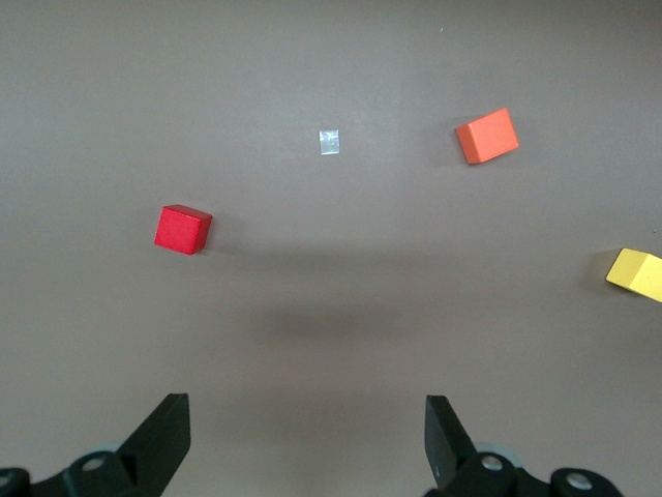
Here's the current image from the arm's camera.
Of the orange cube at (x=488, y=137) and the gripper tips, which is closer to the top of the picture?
The orange cube at (x=488, y=137) is nearer the top of the picture than the gripper tips.
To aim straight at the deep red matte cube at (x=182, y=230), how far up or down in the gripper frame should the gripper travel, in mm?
Looks like 61 millimetres up.
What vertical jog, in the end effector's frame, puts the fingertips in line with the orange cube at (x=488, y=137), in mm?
It's 172 millimetres up in the gripper's frame.
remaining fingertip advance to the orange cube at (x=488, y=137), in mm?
Close to 327 millimetres.
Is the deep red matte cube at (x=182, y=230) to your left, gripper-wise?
Yes
